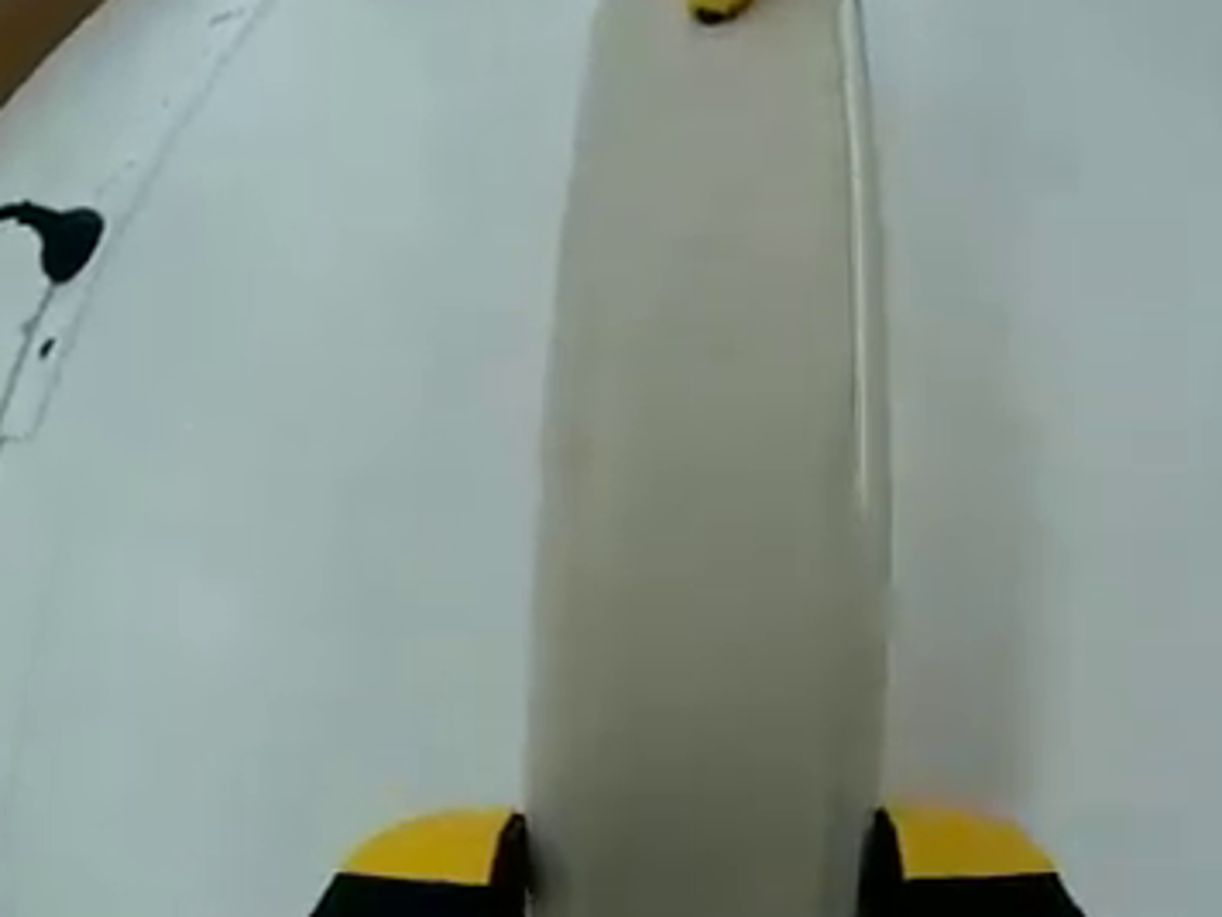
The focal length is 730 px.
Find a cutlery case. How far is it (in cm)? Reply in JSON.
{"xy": [698, 540], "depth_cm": 10.2}
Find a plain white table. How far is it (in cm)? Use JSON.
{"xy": [1196, 475], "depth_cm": 15.5}
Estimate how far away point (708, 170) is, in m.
0.110
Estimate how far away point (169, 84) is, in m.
0.259
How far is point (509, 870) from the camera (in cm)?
9.1
